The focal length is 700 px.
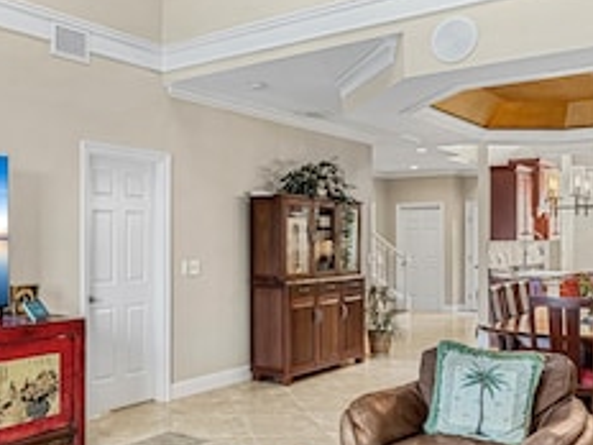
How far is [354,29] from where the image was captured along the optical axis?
4.70 meters

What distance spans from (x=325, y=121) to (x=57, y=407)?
4434 mm

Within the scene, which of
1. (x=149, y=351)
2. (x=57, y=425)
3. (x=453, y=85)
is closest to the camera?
(x=57, y=425)

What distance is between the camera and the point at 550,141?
8303mm

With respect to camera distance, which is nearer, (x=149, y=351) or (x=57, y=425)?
(x=57, y=425)

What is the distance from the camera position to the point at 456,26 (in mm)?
4375

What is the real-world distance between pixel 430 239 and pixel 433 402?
369 inches

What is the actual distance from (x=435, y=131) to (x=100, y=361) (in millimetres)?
4030

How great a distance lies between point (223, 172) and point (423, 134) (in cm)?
229

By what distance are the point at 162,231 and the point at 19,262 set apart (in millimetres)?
1435

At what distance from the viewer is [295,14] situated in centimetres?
493

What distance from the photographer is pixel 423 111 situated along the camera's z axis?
6300 millimetres

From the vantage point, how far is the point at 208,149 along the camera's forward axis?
243 inches

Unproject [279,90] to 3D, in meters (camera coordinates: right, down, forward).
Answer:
(-0.18, -1.12, 6.07)

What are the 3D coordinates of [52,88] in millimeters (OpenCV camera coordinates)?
(-1726, -940, 4732)

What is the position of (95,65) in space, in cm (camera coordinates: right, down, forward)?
(-151, -117, 508)

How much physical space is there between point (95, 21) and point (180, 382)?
2.98m

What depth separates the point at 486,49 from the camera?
4.30 metres

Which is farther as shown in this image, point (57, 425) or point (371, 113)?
point (371, 113)

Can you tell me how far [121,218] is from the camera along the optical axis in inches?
214

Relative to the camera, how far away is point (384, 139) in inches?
332

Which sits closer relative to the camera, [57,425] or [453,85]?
[57,425]

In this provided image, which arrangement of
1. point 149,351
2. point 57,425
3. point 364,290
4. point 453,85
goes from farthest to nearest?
point 364,290 → point 149,351 → point 453,85 → point 57,425
